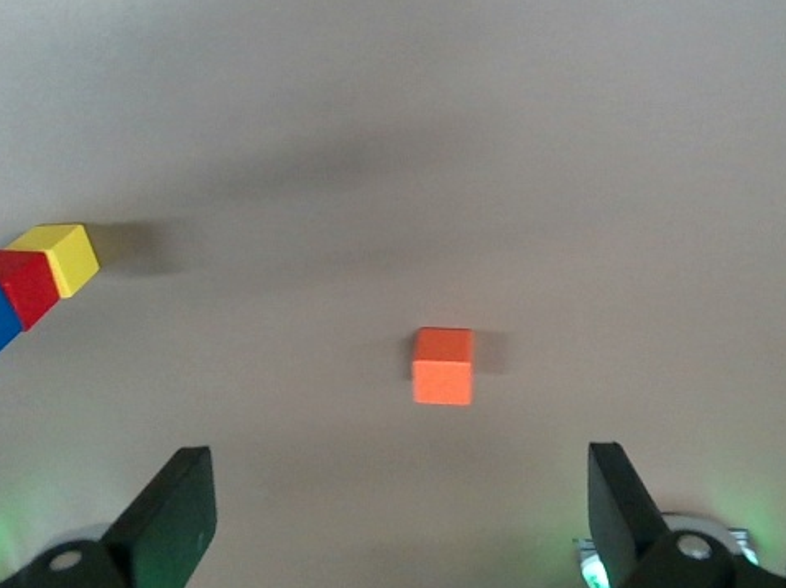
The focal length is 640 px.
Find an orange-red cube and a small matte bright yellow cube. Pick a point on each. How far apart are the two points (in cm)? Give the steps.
Orange-red cube: pixel (444, 350), depth: about 57.4 cm
Small matte bright yellow cube: pixel (64, 243), depth: about 55.4 cm
Gap across the image: about 34.7 cm
Depth gap = 57.4 - 55.4 = 2.0 cm
Total distance = sqrt(gap across the image^2 + depth gap^2) = sqrt(34.7^2 + 2.0^2) = 34.8 cm
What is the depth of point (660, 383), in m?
0.611
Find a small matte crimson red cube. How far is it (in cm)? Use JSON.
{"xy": [20, 273], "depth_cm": 50.7}
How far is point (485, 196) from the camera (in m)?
0.534
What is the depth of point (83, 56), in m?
0.504
